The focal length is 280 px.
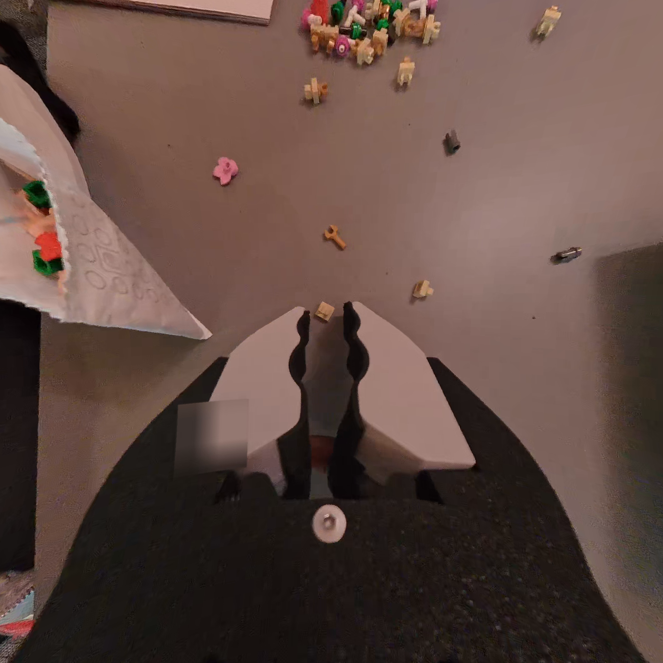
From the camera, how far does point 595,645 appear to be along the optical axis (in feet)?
0.129

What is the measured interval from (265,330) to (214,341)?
64 millimetres

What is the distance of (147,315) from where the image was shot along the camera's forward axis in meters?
0.104

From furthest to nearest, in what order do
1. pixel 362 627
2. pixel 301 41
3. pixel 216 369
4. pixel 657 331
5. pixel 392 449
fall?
pixel 301 41 → pixel 657 331 → pixel 216 369 → pixel 392 449 → pixel 362 627

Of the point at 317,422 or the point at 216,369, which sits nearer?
the point at 216,369

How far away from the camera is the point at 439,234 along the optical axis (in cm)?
15.2

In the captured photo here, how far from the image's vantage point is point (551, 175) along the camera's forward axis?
0.150 m

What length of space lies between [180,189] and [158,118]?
0.048 metres

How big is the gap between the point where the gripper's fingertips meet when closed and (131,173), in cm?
14.8

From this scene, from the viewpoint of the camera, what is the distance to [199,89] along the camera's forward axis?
0.551 feet

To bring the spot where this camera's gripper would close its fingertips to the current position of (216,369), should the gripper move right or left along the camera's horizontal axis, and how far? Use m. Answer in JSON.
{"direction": "left", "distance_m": 0.035}

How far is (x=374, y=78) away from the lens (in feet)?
0.528

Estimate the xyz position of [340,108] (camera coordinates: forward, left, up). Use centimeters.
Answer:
(16.1, -0.5, 12.9)

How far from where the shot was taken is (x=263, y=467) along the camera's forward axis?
6.6 cm

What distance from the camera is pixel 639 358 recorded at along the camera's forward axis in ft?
0.461

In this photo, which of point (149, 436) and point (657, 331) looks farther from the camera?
point (657, 331)

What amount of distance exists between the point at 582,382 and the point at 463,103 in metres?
0.164

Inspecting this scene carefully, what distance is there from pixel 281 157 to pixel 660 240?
0.207 metres

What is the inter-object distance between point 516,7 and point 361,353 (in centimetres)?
22.3

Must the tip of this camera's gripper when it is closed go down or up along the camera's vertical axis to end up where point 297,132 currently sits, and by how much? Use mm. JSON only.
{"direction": "up", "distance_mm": 105}

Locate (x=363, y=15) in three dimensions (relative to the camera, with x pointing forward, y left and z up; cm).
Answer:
(16.4, -1.9, 18.7)

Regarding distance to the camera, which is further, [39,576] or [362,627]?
[39,576]

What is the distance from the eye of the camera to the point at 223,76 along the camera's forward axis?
0.549 feet

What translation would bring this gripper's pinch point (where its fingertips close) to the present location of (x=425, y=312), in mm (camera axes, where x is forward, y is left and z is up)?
(6, -52, 0)

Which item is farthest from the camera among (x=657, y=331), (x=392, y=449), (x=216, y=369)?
(x=657, y=331)

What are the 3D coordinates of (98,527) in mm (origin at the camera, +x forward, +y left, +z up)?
(52, 43, -36)

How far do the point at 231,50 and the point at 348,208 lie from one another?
0.123m
